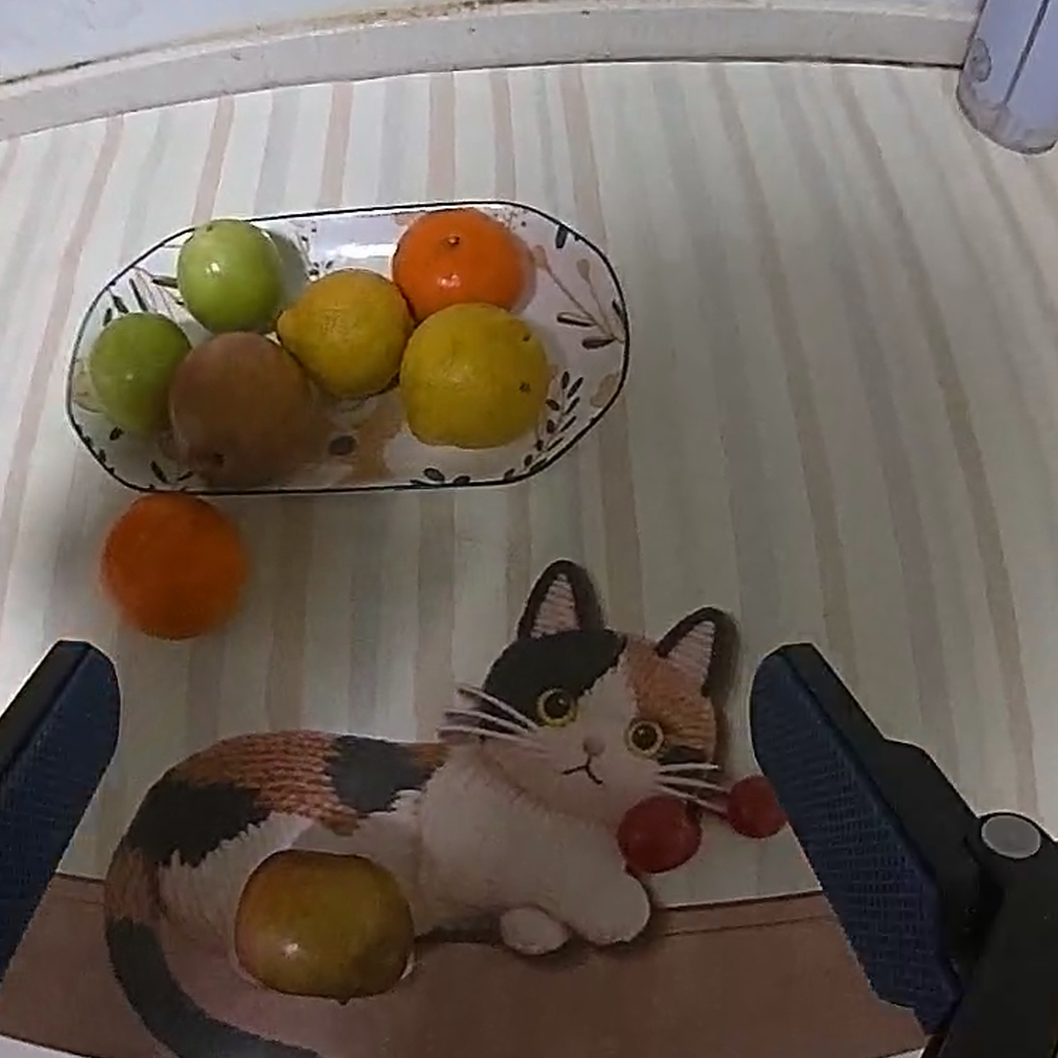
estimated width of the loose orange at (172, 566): 63 mm
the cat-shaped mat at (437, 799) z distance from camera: 335 mm
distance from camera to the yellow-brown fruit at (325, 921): 265 mm
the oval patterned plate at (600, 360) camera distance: 398 mm
